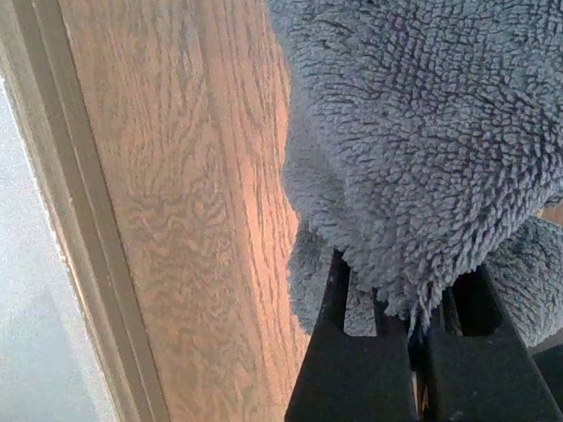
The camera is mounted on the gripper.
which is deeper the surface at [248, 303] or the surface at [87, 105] The surface at [248, 303].
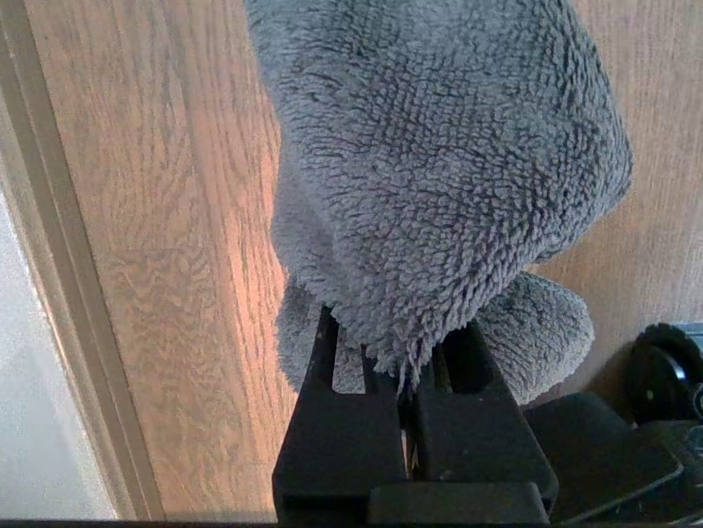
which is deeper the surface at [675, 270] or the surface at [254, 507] The surface at [254, 507].
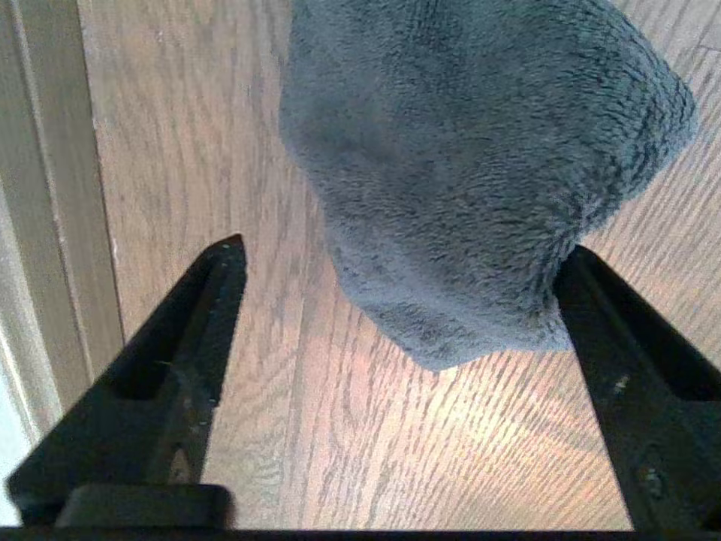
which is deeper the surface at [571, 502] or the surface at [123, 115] The surface at [571, 502].
